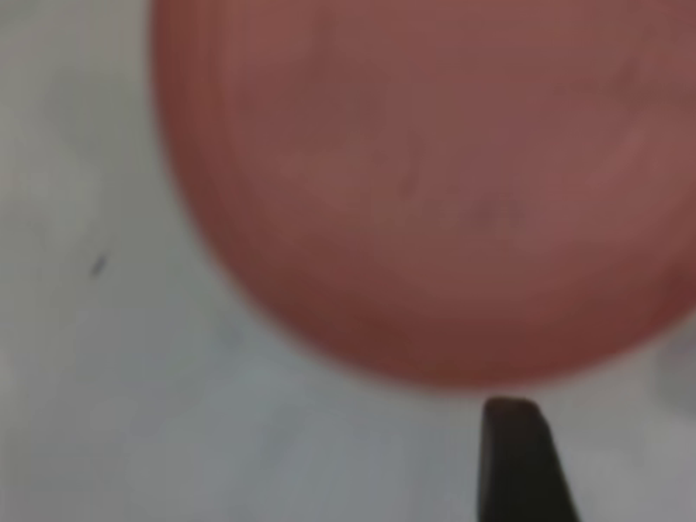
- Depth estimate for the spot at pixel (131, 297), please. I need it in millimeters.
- ~318mm
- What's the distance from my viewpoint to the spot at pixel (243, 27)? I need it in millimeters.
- ~281mm
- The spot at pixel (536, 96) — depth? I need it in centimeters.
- ~24.0cm
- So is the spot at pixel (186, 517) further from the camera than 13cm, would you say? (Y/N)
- Y
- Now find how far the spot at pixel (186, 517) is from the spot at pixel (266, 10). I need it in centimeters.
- ~18.2cm
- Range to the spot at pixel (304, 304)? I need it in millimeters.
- ~276mm
